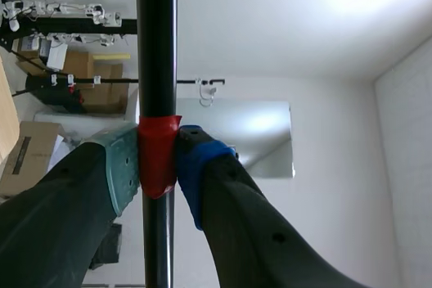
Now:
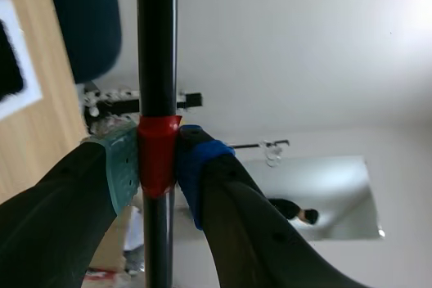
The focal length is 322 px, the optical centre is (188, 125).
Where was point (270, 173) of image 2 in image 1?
[202, 112]
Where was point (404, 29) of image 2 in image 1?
out of view
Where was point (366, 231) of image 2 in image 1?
[282, 171]
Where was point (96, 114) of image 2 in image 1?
[16, 28]
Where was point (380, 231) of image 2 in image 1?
[293, 172]
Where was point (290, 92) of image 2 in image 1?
[231, 32]
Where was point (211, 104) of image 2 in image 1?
hidden
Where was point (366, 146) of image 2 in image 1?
[293, 94]
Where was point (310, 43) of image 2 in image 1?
out of view
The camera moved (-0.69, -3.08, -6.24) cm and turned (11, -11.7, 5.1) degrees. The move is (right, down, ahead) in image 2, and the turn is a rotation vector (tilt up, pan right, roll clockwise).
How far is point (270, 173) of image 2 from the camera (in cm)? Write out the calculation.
Same point in image 1: (202, 112)
Lens distortion: small
With the camera's turn undone = (202, 112) rotated by (-11, 11.7, -5.1) degrees = (272, 171)
Shift in x = 272 - 270 = 2 px, too small to triangulate
Depth by eye ≈ 264.7 cm
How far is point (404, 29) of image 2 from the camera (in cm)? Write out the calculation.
Same point in image 1: out of view, so can't triangulate
Depth by eye ≈ 163.2 cm
